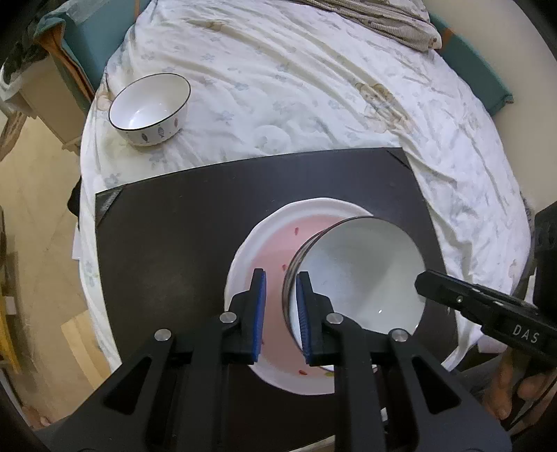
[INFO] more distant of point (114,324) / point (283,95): Point (283,95)
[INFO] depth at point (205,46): 295 millimetres
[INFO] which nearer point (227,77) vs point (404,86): Point (227,77)
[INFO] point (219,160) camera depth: 250 millimetres
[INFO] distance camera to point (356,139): 309 millimetres
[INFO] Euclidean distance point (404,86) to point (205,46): 464 millimetres
